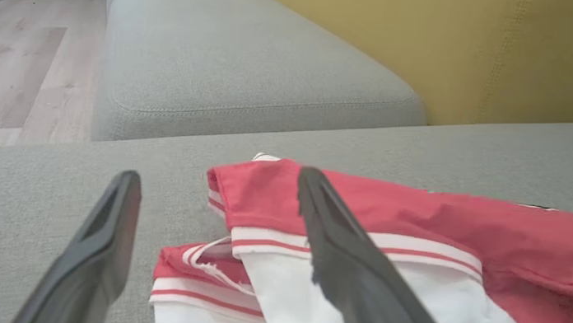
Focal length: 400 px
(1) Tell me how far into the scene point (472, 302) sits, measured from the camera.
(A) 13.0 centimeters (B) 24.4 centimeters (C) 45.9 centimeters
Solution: (B) 24.4 centimeters
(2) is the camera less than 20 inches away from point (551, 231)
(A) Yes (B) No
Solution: (A) Yes
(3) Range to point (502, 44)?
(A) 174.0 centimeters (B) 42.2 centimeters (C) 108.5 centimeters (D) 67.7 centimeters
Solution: (D) 67.7 centimeters
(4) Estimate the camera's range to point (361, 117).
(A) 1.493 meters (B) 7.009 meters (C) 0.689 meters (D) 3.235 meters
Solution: (C) 0.689 meters
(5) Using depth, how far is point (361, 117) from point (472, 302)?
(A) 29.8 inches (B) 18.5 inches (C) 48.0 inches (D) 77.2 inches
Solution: (B) 18.5 inches
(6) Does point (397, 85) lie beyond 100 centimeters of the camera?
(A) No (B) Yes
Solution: (A) No
